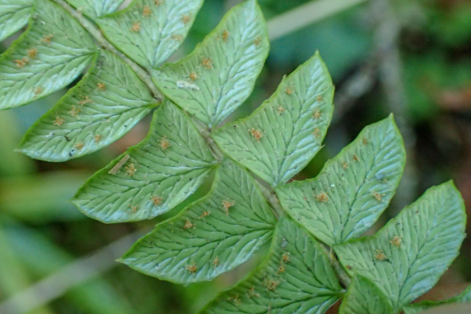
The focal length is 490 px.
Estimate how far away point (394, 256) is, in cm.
6.2
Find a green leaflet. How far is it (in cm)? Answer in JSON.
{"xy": [208, 232], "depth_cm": 6.2}
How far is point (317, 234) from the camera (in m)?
0.06
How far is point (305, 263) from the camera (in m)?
0.06
